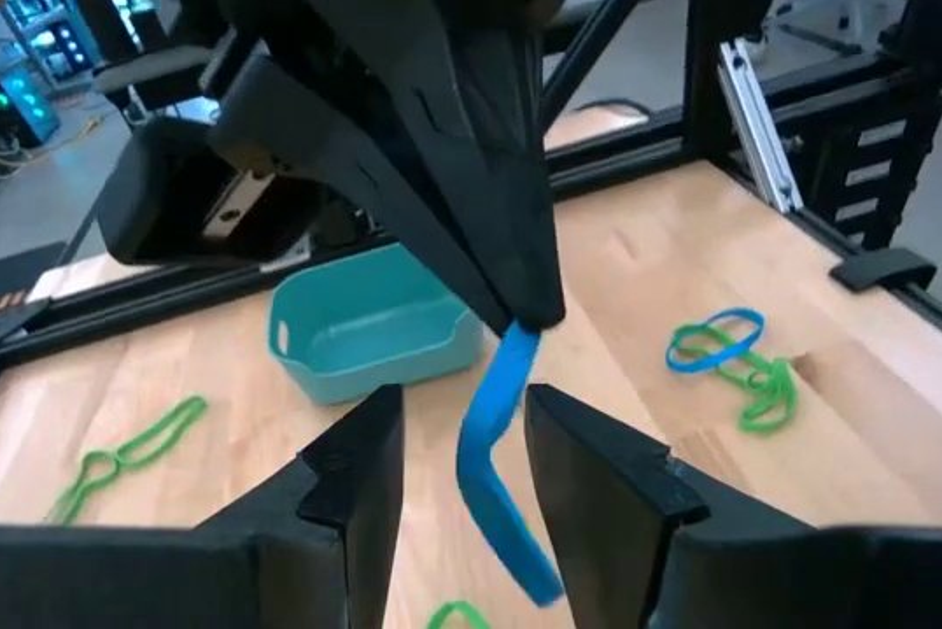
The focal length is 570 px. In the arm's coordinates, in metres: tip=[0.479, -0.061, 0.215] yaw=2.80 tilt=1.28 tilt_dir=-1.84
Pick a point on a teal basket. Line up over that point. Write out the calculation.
Teal basket: at (372, 328)
Where the gripper would land: (470, 418)
Gap right in the picture ≈ -0.095 m
Gap up in the picture ≈ 0.295 m
Picture right, in the arm's axes = (cos(yaw), sin(yaw)) = (cos(2.80), sin(2.80)) = (-0.942, 0.335)
Picture up, in the arm's axes = (-sin(yaw), cos(yaw)) = (-0.335, -0.942)
Move = gap right × picture right + gap up × picture up = -0.095 × (-0.942, 0.335) + 0.295 × (-0.335, -0.942) = (-0.009, -0.310) m
New position = tip + move = (0.479, -0.061) + (-0.009, -0.310) = (0.470, -0.371) m
Distance to move = √((-0.009)² + (-0.310)²) = 0.310 m
Lined up to begin with (within 0.02 m)? 0.310 ≥ 0.02, so no
